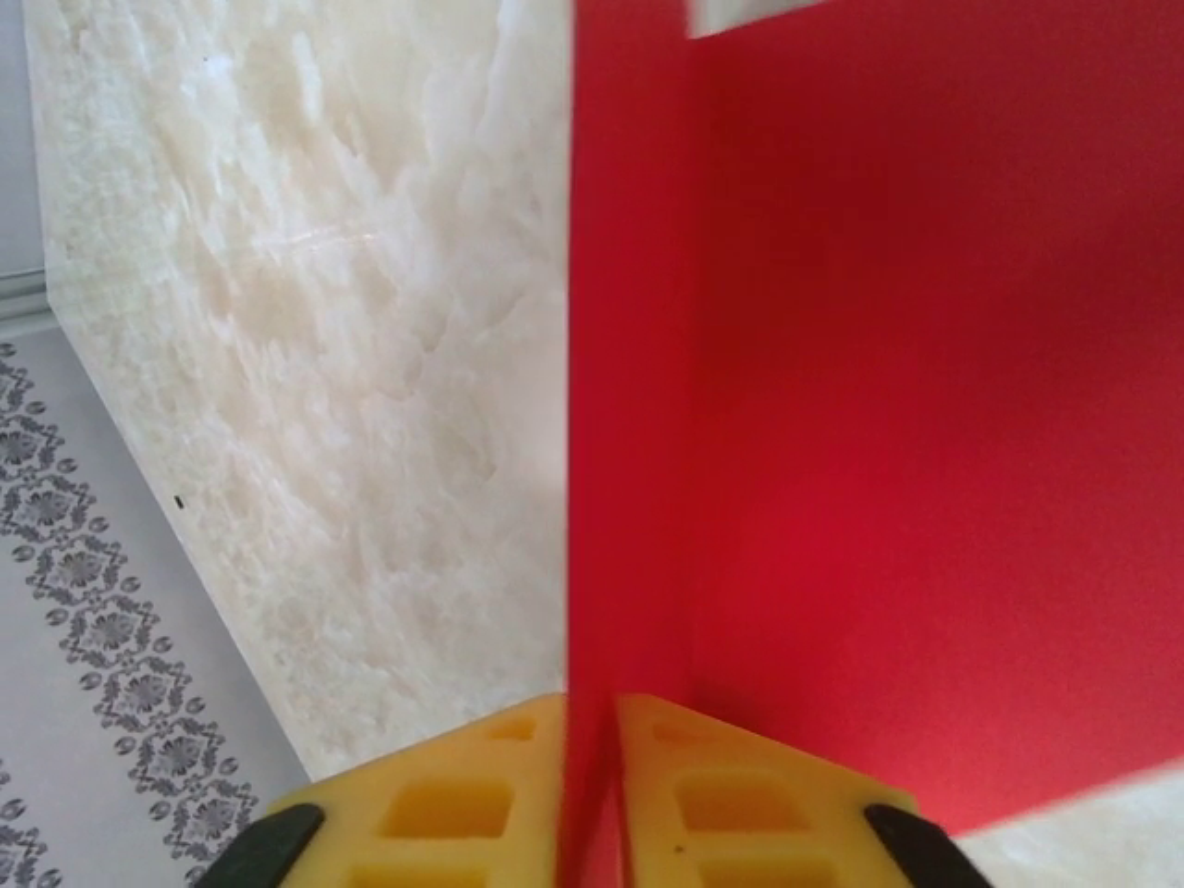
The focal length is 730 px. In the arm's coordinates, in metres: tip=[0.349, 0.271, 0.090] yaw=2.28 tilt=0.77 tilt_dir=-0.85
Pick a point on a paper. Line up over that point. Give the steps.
Paper: pixel (888, 407)
Going straight down, the gripper lands at: (850, 519)
Gap right in the image ≈ 0.003 m
Gap up in the image ≈ 0.023 m
Image right, in the arm's axes = (cos(yaw), sin(yaw)) = (cos(2.28), sin(2.28)) = (-0.651, 0.759)
Image up, in the arm's axes = (-sin(yaw), cos(yaw)) = (-0.759, -0.651)
Move = gap right * image right + gap up * image up = 0.003 * (-0.651, 0.759) + 0.023 * (-0.759, -0.651) = (-0.019, -0.013) m
Target = tip + move = (0.349, 0.271) + (-0.019, -0.013) = (0.330, 0.258) m
Distance to move = sqrt((-0.019)^2 + (-0.013)^2) = 0.023 m
Lined up already (within 0.02 m)? 0.023 >= 0.02, so no
